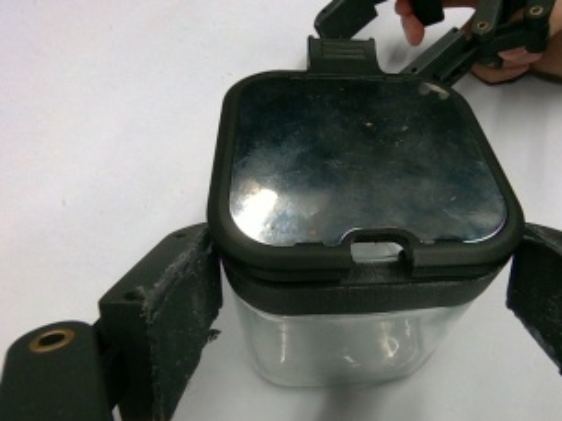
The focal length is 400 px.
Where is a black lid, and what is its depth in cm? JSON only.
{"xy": [355, 160], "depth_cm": 8.5}
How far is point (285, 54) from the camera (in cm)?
28.9
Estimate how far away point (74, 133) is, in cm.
22.6
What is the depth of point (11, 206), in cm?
19.2
